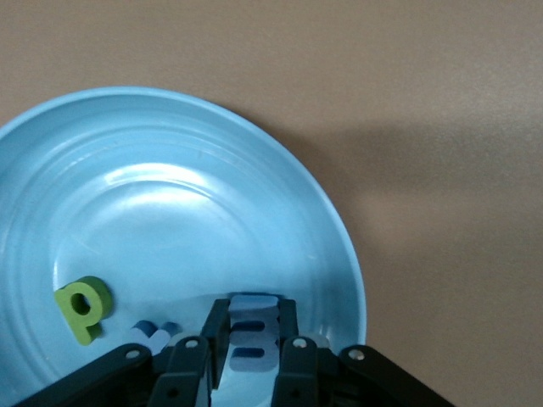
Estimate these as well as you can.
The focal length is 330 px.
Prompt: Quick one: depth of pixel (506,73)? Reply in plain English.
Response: From the lens, pixel (506,73) is about 5.6 in away.

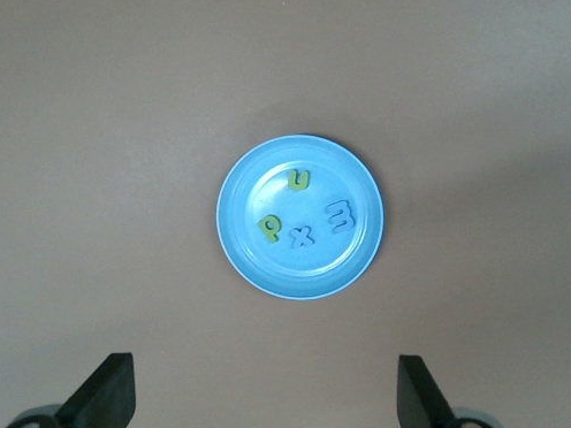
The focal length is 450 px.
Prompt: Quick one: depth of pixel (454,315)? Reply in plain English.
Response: From the lens, pixel (454,315) is about 21.9 in away.

